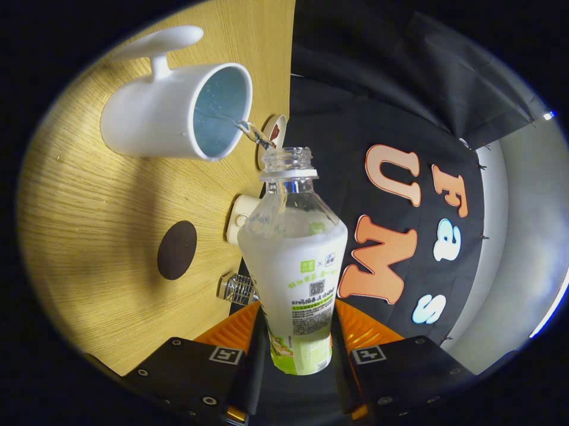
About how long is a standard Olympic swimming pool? An Olympic swimming pool is 50 metres long.
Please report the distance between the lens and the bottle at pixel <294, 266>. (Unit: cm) 8.3 cm
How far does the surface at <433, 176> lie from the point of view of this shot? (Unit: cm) 79.0 cm
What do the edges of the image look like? The corners are dark, and the view is curved like that of a fisheye lens.
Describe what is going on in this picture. A gripper holds a plastic bottle with its open mouth by a white mug on a wooden table, with large colourful letters on a black backdrop behind.
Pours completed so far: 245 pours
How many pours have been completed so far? 245 pours have been completed so far.
